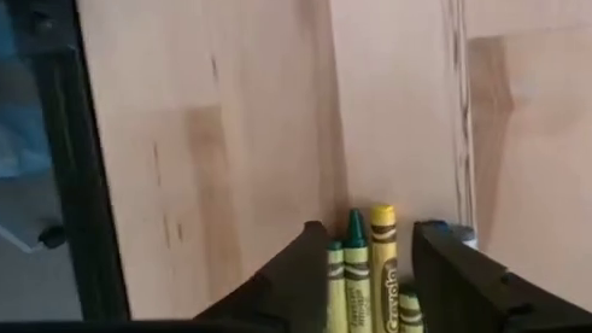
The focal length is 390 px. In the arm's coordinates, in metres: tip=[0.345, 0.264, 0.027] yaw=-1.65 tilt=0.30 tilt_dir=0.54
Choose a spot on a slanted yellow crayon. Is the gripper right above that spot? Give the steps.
Slanted yellow crayon: pixel (384, 212)
Going straight down, the gripper lands at: (381, 220)
Offset right in the image ≈ 0.000 m
Offset up in the image ≈ 0.002 m
Image right, in the arm's axes = (cos(yaw), sin(yaw)) = (cos(-1.65), sin(-1.65)) = (-0.079, -0.997)
Image up, in the arm's axes = (-sin(yaw), cos(yaw)) = (0.997, -0.079)
Move = offset right × image right + offset up × image up = 0.000 × (-0.079, -0.997) + 0.002 × (0.997, -0.079) = (0.002, 0.000) m
Goal = tip + move = (0.345, 0.264) + (0.002, 0.000) = (0.347, 0.264) m
Length of the move = √(0.002² + 0.000²) = 0.002 m
Lined up (within 0.02 m)? 0.002 < 0.02, so yes
